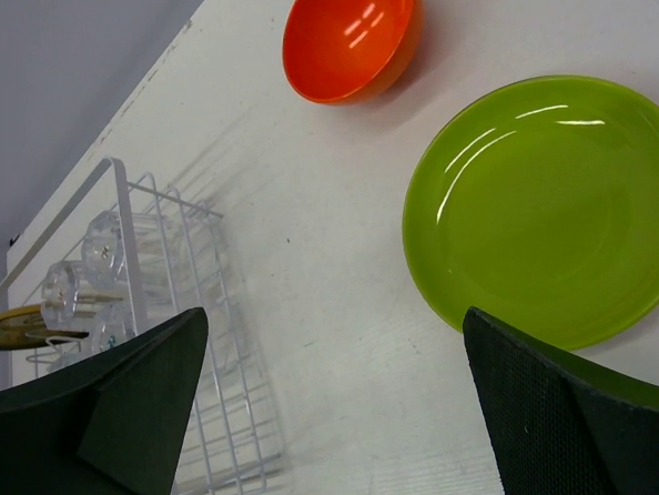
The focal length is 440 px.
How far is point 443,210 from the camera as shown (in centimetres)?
28.2

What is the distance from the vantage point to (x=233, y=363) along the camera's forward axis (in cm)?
40.9

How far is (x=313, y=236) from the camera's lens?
36.6cm

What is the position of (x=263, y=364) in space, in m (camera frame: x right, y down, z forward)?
(-0.058, 0.103, 0.385)

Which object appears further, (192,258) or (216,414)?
(192,258)

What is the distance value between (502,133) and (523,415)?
20.5cm

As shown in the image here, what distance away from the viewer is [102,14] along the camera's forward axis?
1.741 feet

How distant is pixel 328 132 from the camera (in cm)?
36.9

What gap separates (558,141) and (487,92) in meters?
0.06

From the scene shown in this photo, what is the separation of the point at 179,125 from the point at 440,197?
36.3 cm

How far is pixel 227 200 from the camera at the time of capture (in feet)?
1.46

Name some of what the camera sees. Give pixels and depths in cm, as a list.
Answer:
- orange bowl [350,34]: 33.3 cm
- green plate [549,201]: 24.5 cm

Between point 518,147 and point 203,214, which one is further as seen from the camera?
point 203,214

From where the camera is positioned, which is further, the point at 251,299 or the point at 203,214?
the point at 203,214

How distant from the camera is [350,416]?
323mm

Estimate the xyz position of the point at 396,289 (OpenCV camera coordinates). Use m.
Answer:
(0.048, 0.030, 0.311)

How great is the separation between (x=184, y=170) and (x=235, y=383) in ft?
0.81

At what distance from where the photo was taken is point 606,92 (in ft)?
0.72
